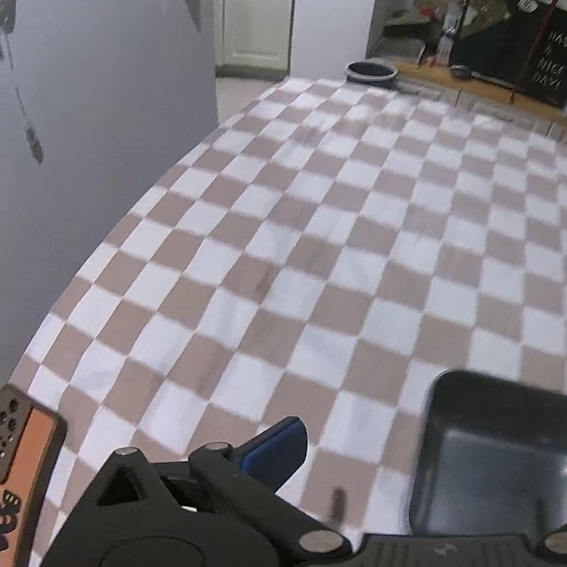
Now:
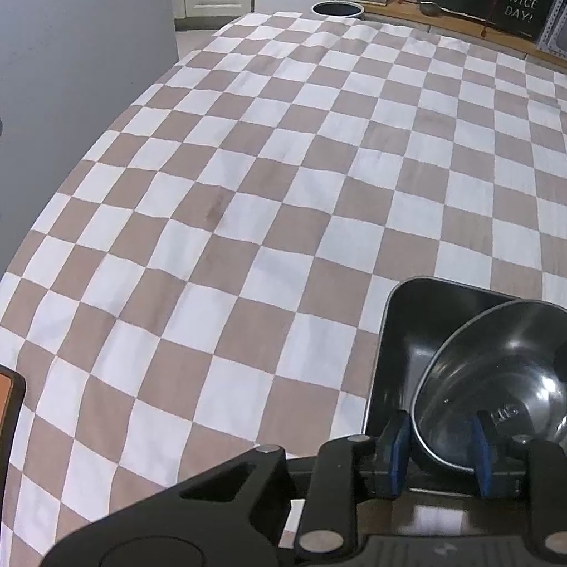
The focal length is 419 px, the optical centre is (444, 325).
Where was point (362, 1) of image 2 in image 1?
[396, 62]
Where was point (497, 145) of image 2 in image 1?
[528, 230]
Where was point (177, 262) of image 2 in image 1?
[225, 330]
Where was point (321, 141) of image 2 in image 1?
[363, 221]
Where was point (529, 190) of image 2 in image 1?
[557, 277]
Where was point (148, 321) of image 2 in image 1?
[196, 385]
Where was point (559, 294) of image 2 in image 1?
out of view
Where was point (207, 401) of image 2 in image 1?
hidden
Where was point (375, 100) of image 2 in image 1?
[414, 181]
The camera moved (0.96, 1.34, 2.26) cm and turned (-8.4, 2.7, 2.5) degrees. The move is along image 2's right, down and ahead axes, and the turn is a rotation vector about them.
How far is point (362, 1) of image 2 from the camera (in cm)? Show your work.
Same point in image 1: (396, 62)
Lens distortion: too large to triangulate
Estimated depth ≈ 150.1 cm
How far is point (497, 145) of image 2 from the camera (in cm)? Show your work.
Same point in image 1: (528, 230)
Lens distortion: too large to triangulate
Estimated depth ≈ 35.3 cm
